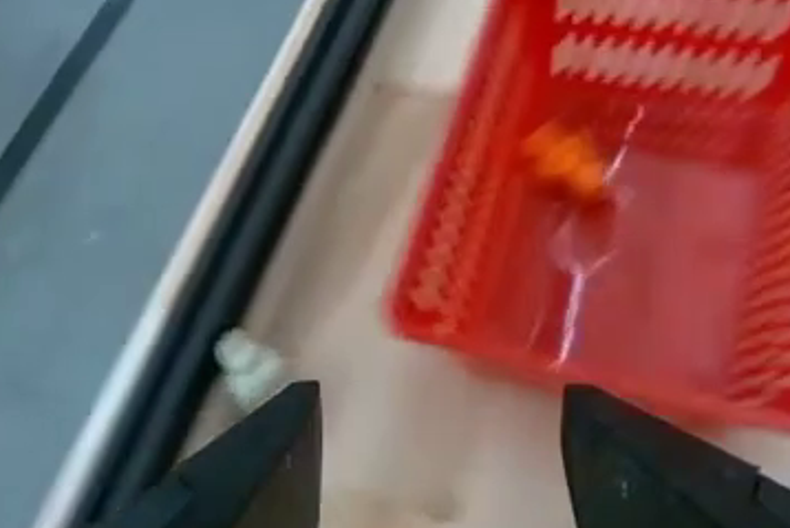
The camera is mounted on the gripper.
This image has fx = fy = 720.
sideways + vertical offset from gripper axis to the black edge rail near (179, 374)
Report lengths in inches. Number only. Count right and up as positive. -3.1, -2.2
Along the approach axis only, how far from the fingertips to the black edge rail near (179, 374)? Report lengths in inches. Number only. 4.9
